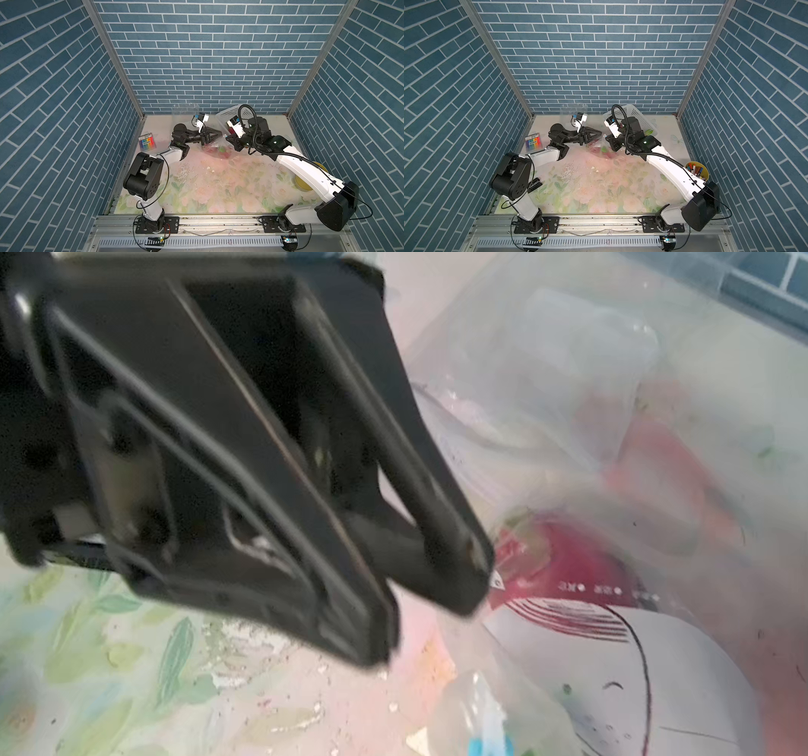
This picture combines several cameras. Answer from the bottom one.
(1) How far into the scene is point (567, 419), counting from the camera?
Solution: 45.3 centimetres.
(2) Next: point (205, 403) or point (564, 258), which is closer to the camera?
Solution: Point (205, 403).
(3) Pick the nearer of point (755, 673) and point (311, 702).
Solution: Point (755, 673).
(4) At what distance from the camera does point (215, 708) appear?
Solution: 41.1 centimetres.
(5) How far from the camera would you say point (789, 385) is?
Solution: 40.6 centimetres.
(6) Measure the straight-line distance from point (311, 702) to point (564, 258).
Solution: 49.4 centimetres.
